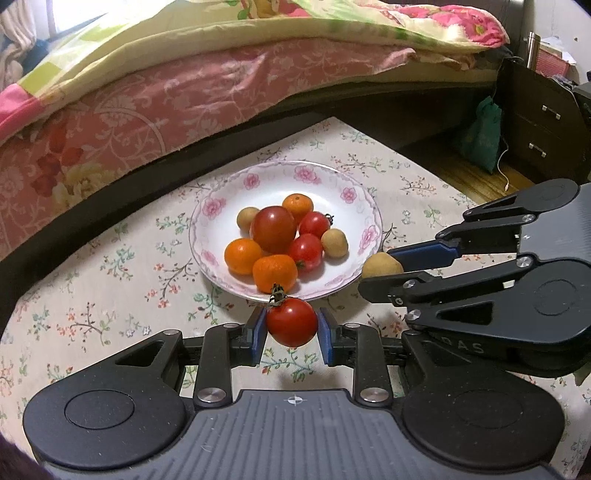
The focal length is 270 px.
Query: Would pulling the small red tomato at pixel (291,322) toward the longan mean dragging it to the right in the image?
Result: yes
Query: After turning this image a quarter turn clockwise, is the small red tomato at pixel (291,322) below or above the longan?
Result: above
